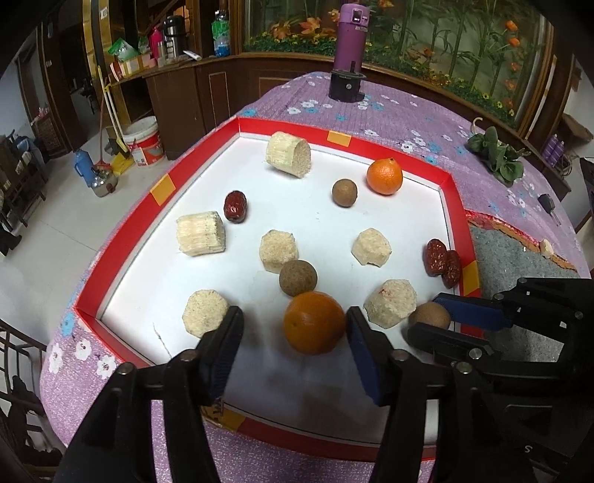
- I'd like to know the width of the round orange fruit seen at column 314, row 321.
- 1.2 inches
